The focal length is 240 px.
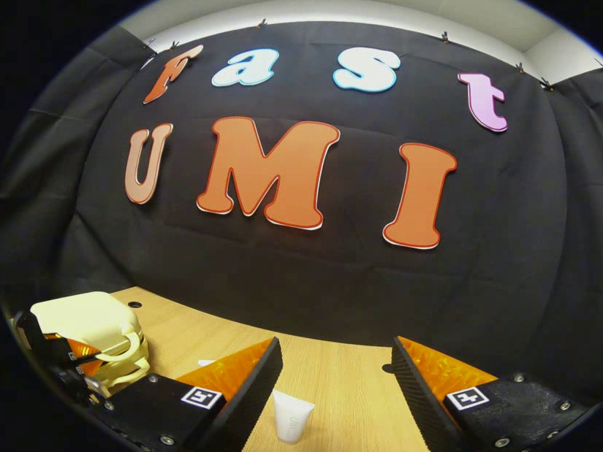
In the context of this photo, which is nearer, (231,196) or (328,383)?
(328,383)

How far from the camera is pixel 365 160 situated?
1.792ft

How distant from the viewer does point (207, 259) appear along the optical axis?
2.161 feet

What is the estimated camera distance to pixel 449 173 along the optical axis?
0.51 metres

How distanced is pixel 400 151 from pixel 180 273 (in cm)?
77.1

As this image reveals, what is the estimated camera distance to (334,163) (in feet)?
1.84

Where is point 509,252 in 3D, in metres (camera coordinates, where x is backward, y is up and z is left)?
(-0.483, -0.079, -0.606)

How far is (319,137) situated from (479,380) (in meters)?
0.60

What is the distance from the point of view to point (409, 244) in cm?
54.4

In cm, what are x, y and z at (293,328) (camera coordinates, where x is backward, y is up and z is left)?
(-64.4, -34.6, 3.3)

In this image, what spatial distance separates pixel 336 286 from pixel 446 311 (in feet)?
1.12

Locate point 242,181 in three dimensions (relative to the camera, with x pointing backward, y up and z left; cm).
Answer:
(-60.7, 13.5, 16.1)

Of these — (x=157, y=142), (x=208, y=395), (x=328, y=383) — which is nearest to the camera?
(x=208, y=395)

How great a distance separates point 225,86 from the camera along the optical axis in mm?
610

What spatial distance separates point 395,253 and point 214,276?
52.4 centimetres

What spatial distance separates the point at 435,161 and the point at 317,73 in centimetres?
44.8

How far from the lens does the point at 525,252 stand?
0.47m

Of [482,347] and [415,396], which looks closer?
[415,396]

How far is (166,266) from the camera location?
0.69 m

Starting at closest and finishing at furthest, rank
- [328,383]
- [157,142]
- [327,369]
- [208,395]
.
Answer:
[208,395]
[328,383]
[327,369]
[157,142]

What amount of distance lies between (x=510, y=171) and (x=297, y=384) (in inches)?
34.51

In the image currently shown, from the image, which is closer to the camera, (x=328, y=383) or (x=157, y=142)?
(x=328, y=383)

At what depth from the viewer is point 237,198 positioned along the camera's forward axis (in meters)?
0.62
